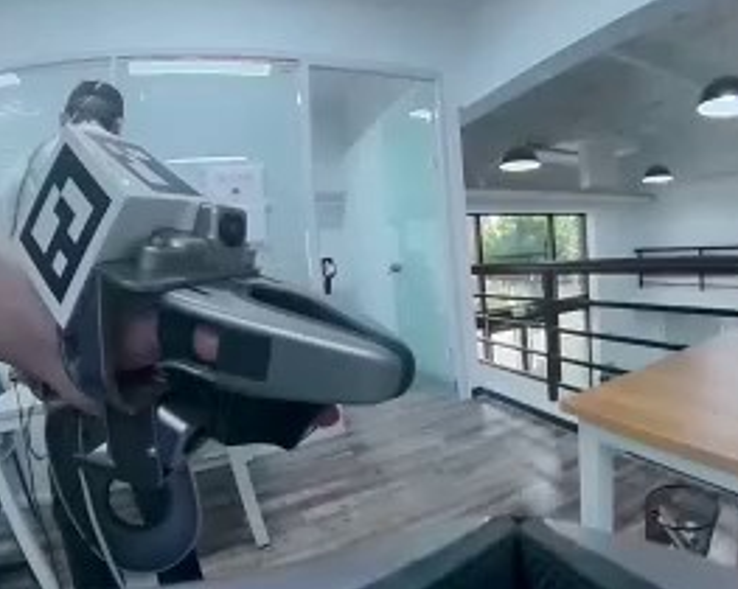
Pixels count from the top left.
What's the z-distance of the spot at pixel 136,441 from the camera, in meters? The camera is 0.201 meters from the spot at pixel 136,441.
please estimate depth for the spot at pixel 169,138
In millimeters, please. About 2411 millimeters from the camera.
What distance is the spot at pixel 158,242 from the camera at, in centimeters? That's 19.1 centimeters.
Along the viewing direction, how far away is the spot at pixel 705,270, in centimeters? Approximately 132.1 centimeters.
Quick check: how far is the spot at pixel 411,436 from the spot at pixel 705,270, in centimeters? About 189.6 centimeters, straight-line.
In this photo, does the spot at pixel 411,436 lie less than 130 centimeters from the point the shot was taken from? No.
